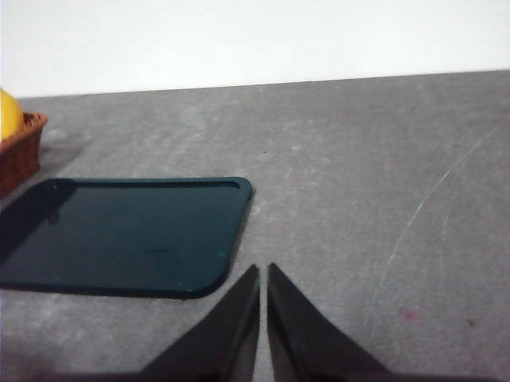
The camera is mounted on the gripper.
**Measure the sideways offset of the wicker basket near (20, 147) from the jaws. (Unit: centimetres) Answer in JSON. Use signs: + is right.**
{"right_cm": -29.1}

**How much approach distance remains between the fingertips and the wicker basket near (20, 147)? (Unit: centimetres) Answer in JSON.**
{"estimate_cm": 32.1}

